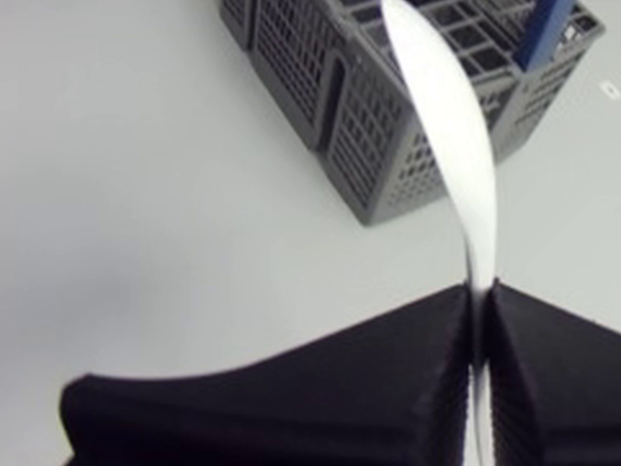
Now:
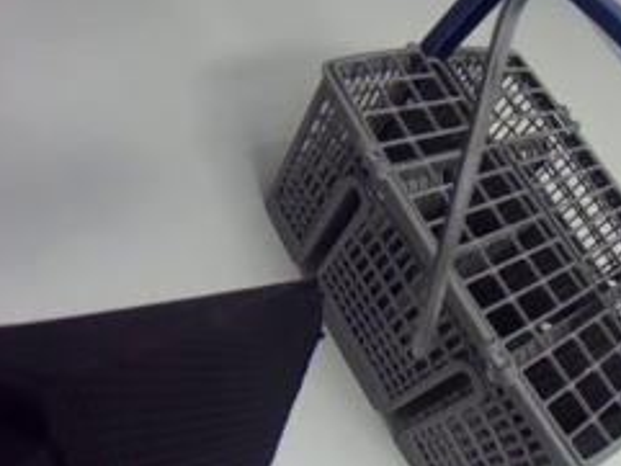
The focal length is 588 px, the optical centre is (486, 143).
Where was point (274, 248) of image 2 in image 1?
[224, 44]
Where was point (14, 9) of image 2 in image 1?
out of view
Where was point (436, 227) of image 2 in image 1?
out of view
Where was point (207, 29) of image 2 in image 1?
out of view
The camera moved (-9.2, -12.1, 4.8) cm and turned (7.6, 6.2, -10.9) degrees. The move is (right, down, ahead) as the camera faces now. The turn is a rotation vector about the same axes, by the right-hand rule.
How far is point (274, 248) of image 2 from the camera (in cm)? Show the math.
In image 1: (224, 44)
Lens distortion: too large to triangulate
Estimated depth ≈ 32.7 cm
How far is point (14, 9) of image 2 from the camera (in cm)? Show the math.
In image 1: out of view, so can't triangulate
Estimated depth ≈ 30.4 cm
